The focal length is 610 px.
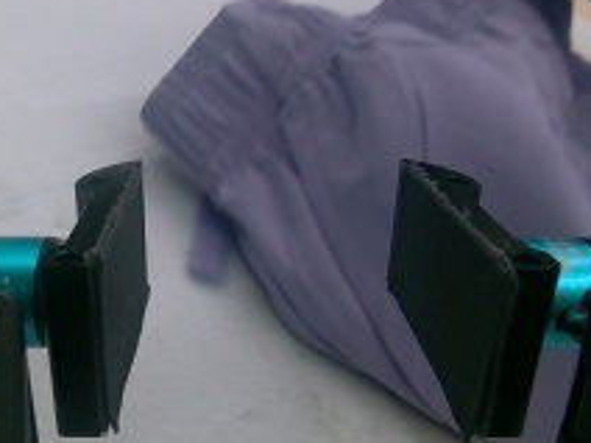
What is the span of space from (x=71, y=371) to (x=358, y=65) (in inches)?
5.50

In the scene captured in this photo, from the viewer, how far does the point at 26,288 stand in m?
0.07

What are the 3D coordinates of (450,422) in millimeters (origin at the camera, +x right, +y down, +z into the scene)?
(40, 53, 167)

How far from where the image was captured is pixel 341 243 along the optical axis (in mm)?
180

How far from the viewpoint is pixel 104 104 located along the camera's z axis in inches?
8.05

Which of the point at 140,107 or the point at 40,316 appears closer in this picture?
the point at 40,316

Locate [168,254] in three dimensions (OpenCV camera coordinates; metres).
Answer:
(-0.037, 0.010, 0.173)

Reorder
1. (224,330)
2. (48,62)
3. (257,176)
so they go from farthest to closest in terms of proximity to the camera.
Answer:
1. (48,62)
2. (257,176)
3. (224,330)

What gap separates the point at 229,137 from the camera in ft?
0.62

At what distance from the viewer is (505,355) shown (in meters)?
0.08

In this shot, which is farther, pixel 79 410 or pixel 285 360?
pixel 285 360

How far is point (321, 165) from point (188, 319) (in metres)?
0.06

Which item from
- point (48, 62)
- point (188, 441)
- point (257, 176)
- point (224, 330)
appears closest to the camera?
point (188, 441)

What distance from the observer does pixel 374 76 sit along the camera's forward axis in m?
0.19

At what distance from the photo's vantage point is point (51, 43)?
8.49 inches

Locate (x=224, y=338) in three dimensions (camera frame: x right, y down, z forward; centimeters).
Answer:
(-1.9, 3.1, 16.2)

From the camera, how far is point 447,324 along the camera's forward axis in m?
0.09

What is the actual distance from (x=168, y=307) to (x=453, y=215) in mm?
93

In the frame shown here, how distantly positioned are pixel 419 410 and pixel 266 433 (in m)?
0.05

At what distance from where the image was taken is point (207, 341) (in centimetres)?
16.0

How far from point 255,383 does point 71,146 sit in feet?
0.31

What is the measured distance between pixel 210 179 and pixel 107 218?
104 millimetres

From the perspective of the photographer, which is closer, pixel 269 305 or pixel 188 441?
pixel 188 441
